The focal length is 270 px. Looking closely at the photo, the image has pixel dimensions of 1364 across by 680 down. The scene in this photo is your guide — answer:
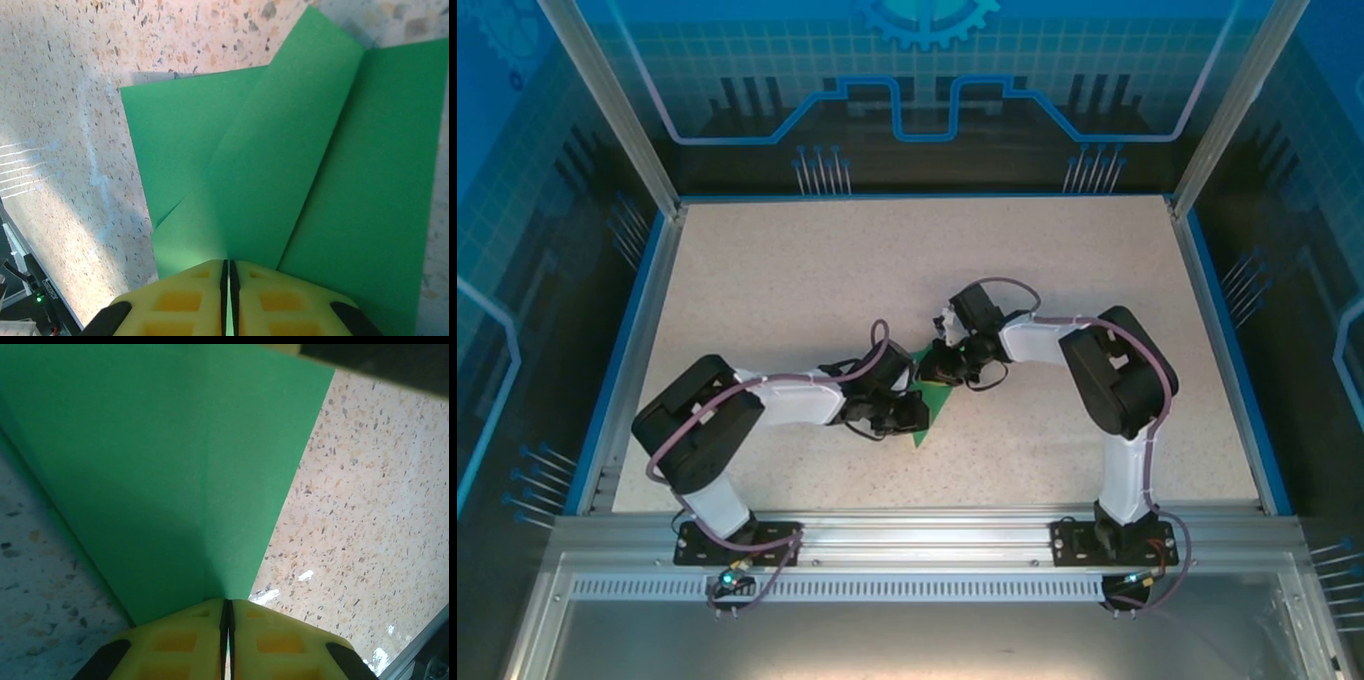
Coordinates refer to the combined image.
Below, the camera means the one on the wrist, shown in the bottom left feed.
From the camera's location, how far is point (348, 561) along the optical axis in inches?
5.30

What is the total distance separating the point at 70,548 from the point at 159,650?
0.102ft

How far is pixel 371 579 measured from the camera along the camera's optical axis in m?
0.156

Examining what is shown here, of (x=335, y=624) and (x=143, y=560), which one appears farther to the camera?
(x=335, y=624)

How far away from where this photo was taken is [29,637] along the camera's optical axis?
2.43 inches

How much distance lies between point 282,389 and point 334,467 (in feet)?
0.136

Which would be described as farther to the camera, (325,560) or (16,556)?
(325,560)

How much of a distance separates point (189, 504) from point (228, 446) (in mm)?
19

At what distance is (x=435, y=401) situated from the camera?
139 mm

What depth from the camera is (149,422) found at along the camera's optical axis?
0.063 meters

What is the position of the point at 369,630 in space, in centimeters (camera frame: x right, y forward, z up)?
(9.5, 17.6, -7.7)

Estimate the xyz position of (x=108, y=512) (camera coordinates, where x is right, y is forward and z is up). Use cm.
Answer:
(-2.7, 6.4, 0.0)

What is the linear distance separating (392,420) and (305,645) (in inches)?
4.32

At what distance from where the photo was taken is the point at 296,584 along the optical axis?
11.5cm

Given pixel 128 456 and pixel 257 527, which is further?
pixel 257 527

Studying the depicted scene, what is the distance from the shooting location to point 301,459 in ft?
0.315

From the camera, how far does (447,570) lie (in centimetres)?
23.8

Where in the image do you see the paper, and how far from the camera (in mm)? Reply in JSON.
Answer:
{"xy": [176, 470], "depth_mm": 71}
